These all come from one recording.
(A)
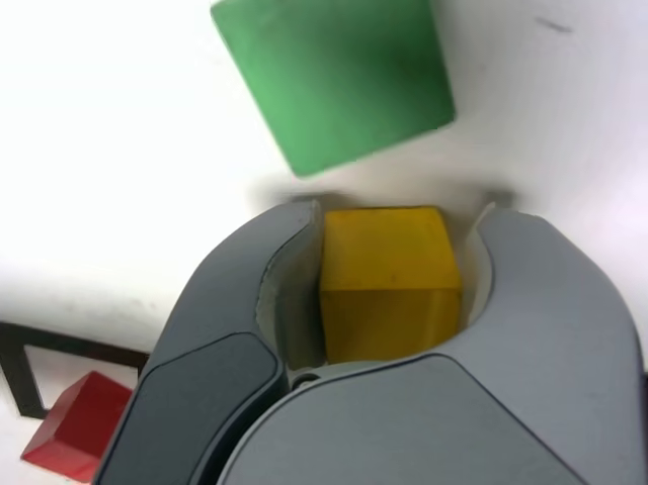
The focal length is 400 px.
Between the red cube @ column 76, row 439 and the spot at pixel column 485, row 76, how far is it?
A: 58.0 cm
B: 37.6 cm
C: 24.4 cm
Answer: C
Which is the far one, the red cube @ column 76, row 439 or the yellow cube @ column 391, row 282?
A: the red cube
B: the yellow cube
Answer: A
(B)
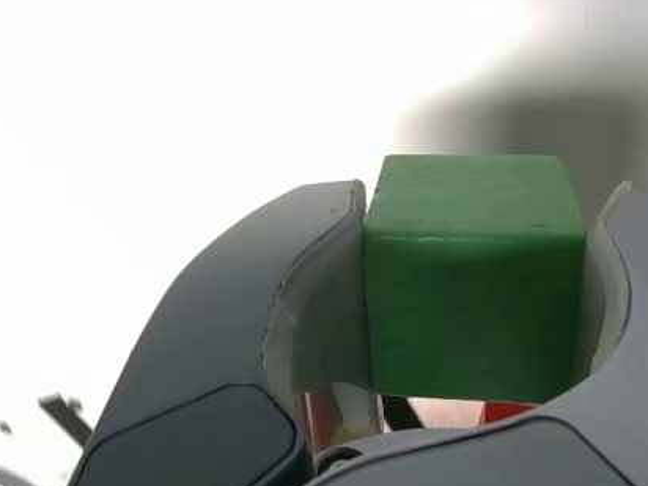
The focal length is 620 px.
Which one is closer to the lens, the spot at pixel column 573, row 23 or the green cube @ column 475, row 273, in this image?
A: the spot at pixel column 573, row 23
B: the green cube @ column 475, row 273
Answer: B
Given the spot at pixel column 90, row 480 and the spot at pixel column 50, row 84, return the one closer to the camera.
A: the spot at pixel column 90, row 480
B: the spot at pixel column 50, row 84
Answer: A
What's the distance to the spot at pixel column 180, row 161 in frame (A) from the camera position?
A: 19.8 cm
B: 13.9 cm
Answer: B
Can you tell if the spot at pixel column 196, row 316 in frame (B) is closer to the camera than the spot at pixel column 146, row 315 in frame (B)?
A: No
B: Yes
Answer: B
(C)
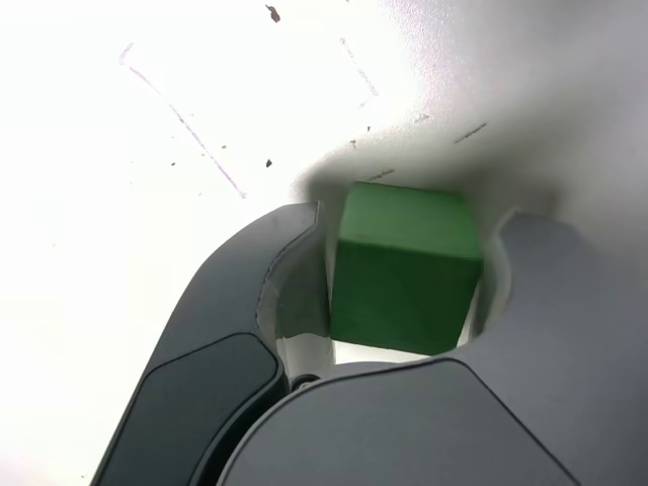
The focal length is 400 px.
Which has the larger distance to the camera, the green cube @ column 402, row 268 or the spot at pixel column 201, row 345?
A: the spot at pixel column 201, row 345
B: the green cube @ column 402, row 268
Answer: B
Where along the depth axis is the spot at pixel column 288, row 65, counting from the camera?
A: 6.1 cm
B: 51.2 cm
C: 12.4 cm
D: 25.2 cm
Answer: C
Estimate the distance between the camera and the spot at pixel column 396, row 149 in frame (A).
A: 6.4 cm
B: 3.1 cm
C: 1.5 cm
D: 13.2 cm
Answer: D
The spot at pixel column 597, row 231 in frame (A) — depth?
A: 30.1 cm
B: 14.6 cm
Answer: B
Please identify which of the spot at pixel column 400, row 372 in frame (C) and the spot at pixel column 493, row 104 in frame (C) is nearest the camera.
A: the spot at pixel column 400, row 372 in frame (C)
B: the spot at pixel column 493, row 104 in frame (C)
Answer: A
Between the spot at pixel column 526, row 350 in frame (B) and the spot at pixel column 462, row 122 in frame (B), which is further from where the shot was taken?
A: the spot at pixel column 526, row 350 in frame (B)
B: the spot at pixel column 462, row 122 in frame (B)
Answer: B
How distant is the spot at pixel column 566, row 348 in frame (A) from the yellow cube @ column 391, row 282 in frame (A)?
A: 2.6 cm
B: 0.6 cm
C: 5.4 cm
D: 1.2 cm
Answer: C
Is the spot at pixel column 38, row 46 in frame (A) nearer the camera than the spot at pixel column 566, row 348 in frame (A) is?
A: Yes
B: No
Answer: B
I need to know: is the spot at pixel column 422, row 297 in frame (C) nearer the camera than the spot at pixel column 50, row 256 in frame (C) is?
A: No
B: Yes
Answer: B
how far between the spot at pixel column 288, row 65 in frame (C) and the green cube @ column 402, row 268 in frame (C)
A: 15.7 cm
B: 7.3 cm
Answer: B
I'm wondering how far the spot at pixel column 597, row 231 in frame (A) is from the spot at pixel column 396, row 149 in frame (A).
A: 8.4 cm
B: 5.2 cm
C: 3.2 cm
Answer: A
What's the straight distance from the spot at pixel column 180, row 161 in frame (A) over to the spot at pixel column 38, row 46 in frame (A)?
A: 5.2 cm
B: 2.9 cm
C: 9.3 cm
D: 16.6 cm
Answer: A
